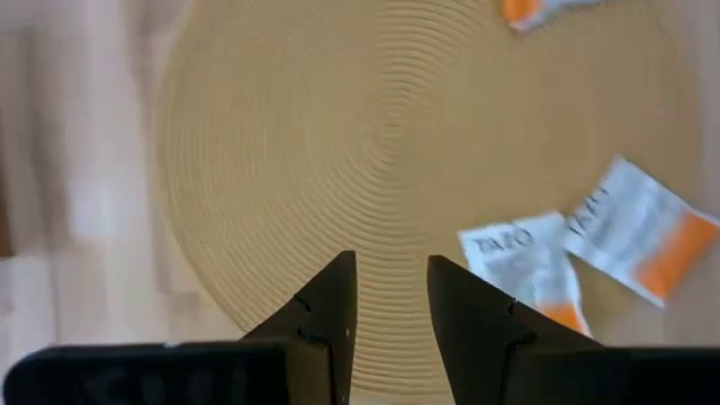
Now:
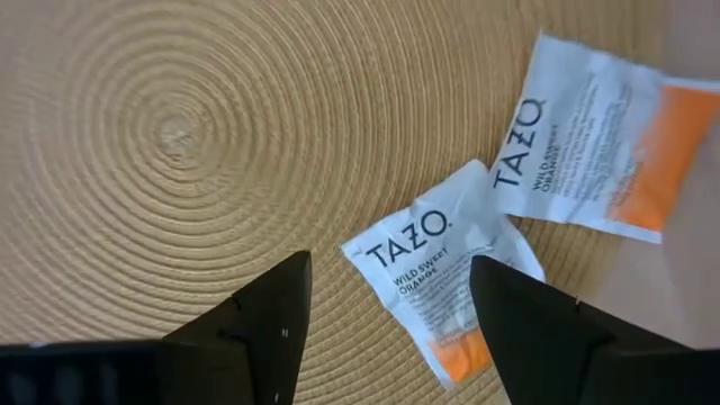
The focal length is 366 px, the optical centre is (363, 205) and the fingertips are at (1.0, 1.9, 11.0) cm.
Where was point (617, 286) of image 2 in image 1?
[628, 326]
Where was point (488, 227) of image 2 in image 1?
[554, 254]
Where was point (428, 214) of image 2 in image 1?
[521, 231]
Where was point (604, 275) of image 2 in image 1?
[621, 315]
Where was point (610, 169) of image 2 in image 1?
[640, 246]
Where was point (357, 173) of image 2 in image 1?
[484, 194]
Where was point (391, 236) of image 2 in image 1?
[494, 236]
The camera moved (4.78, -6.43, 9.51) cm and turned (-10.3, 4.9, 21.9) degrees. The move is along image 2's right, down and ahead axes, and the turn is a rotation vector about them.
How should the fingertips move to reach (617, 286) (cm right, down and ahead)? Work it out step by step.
Match in image 1: (628, 326)
Lens distortion: small
Without the rotation = (628, 326) rotated by (10.3, -4.9, -21.9) degrees = (591, 161)
Disparity in y = 161 − 286 = -125 px
Pixels from centre = 161 − 205 = -44 px
Depth = (focal length × move down − pixels from centre × move ahead) ÷ disparity = (366 × (-6.43) − (-44) × 9.51) ÷ (-125) = (-2353.38 − (-418.44)) ÷ (-125) = -1934.94 ÷ (-125) = 15.5 cm
Right of the camera = (x − centre x) × depth ÷ focal length = (617 − 363) × 15.5 ÷ 366 = 10.8 cm
Down from the camera = (y − centre y) × depth ÷ focal length = (286 − 205) × 15.5 ÷ 366 = 3.4 cm
From the fingertips = (right, down, depth) − fingertips = (10.8, 3.4, 15.5) − (1.0, 1.9, 11.0) = (9.8, 1.5, 4.5) cm
If I closed now, would that point be between the fingertips? no
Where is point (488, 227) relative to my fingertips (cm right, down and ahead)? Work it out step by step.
Match in image 1: (554, 254)
Lens distortion: small
Without the rotation = (554, 254) rotated by (10.3, -4.9, -21.9) degrees = (510, 122)
Disparity in y = 122 − 227 = -105 px
Pixels from centre = 122 − 205 = -83 px
Depth = (focal length × move down − pixels from centre × move ahead) ÷ disparity = (366 × (-6.43) − (-83) × 9.51) ÷ (-105) = (-2353.38 − (-789.33)) ÷ (-105) = -1564.05 ÷ (-105) = 14.9 cm
Right of the camera = (x − centre x) × depth ÷ focal length = (488 − 363) × 14.9 ÷ 366 = 5.1 cm
Down from the camera = (y − centre y) × depth ÷ focal length = (227 − 205) × 14.9 ÷ 366 = 0.9 cm
From the fingertips = (right, down, depth) − fingertips = (5.1, 0.9, 14.9) − (1.0, 1.9, 11.0) = (4.1, -1.0, 3.9) cm
If I closed now, would that point be between the fingertips? no
